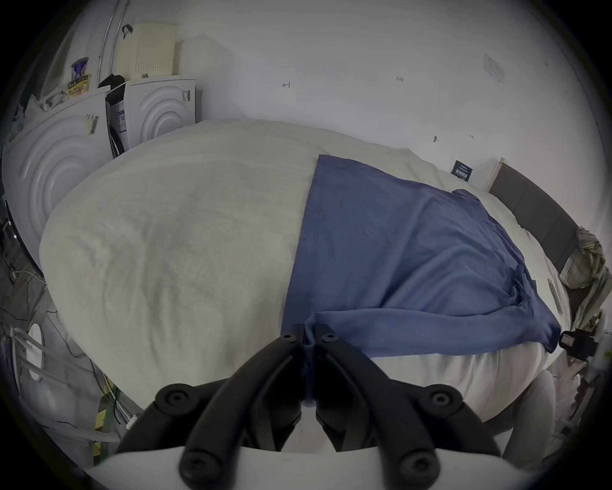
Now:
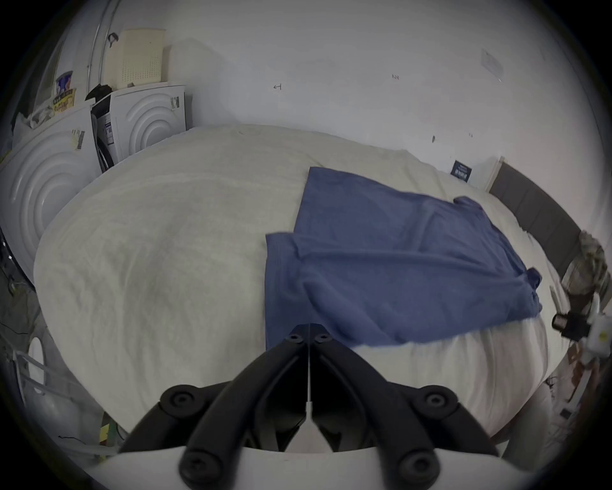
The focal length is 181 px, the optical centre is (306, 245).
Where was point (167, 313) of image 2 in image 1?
[189, 259]
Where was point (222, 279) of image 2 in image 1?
[244, 232]
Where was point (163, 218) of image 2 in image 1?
[185, 188]
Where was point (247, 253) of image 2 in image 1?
[266, 214]
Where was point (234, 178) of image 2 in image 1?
[250, 160]
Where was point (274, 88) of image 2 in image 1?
[283, 86]
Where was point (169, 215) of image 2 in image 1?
[190, 185]
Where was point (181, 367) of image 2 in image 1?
[199, 306]
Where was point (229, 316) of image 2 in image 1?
[250, 260]
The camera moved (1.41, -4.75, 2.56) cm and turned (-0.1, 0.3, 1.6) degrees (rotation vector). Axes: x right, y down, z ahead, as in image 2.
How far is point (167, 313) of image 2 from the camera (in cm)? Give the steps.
Same point in image 1: (189, 259)
Lens distortion: too large to triangulate
Estimated depth ~ 13.2 cm
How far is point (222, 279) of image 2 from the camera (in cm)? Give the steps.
Same point in image 1: (244, 232)
Lens distortion: too large to triangulate
Estimated depth ~ 17.1 cm
